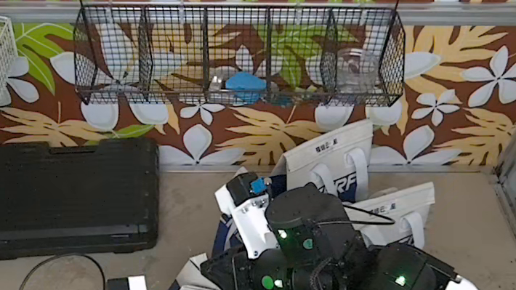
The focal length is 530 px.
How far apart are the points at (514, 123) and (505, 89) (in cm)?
10.6
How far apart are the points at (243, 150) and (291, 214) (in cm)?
78.0
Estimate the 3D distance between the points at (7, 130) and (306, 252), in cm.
92.3
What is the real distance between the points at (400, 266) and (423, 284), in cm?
2.5
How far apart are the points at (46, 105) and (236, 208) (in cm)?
70.6
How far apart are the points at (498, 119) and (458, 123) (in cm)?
8.9
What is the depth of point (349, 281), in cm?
50.0
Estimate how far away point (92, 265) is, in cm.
55.2
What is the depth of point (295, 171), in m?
0.903
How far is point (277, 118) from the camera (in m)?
1.162
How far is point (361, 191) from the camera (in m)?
1.002
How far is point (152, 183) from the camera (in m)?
1.126
